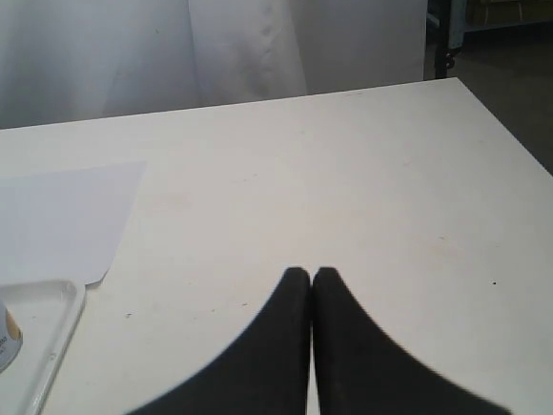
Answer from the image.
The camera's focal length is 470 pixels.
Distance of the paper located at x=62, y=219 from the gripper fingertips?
About 16.8 inches.
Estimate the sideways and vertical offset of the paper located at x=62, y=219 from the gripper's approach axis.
Left 9.4 inches, then down 4.4 inches.
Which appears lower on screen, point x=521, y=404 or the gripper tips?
Point x=521, y=404.
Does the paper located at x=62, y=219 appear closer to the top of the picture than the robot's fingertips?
Yes.
